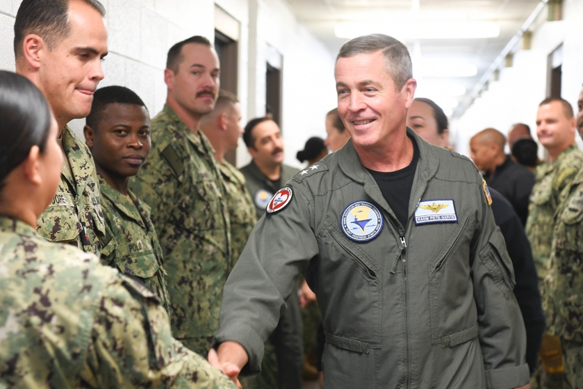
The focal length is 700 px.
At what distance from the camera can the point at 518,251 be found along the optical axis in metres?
2.35

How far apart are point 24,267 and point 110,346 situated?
18 cm

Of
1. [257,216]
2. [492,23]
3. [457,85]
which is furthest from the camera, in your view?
[457,85]

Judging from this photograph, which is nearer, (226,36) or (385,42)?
(385,42)

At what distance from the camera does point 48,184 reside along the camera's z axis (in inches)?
45.8

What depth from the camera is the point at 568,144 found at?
4662 millimetres

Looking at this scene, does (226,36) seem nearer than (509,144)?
Yes

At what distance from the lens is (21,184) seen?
112 cm

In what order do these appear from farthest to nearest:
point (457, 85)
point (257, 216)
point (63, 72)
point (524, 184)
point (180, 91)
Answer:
1. point (457, 85)
2. point (524, 184)
3. point (257, 216)
4. point (180, 91)
5. point (63, 72)

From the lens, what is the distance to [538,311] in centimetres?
239

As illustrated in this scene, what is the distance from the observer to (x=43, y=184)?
45.3 inches

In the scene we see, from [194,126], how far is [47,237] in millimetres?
1699

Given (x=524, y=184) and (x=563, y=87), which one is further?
(x=563, y=87)

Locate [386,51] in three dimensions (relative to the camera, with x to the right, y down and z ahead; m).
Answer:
(0.27, -0.40, 1.95)

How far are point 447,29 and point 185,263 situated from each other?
19.5 ft

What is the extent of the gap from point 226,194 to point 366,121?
1540mm

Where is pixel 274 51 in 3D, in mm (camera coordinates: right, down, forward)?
(-159, -1365, 6679)

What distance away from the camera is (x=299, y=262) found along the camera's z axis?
6.03ft

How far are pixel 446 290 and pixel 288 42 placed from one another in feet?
18.8

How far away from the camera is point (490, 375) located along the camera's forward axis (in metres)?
1.91

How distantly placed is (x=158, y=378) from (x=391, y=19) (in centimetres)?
711

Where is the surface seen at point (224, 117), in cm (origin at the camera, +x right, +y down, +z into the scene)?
(-39, -45, 407)

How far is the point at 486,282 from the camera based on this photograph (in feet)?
6.30
